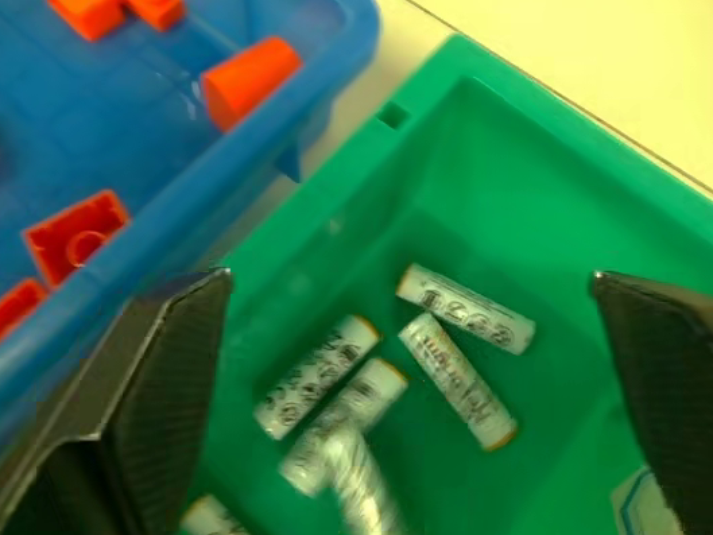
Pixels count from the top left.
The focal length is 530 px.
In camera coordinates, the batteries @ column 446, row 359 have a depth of 7.7 in.
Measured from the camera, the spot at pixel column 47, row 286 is 7.7 in away.
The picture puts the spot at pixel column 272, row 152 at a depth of 6.1 in.
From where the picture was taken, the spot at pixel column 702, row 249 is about 5.7 in away.
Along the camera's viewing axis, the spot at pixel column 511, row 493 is 7.5 in out.
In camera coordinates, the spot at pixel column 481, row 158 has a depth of 7.1 in.
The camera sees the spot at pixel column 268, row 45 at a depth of 7.9 in.
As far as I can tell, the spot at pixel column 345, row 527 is 7.1 in from the camera.
